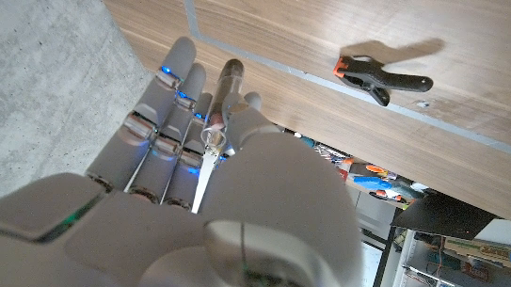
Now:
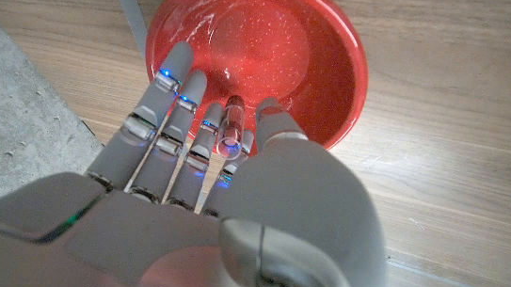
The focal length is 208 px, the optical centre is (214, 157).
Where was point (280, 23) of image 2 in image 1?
out of view
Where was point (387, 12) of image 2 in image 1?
out of view
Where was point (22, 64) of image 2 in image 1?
out of view
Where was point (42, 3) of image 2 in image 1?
out of view
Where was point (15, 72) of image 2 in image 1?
out of view
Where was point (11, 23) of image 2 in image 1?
out of view
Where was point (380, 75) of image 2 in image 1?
out of view
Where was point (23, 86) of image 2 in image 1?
out of view
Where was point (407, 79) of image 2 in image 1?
out of view
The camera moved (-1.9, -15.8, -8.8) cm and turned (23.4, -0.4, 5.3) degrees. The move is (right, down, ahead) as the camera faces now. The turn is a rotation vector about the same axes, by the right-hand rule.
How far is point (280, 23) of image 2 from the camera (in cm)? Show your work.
In image 1: out of view, so can't triangulate
Estimated depth ≈ 15.9 cm
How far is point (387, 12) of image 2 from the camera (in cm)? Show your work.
In image 1: out of view, so can't triangulate
Estimated depth ≈ 13.6 cm
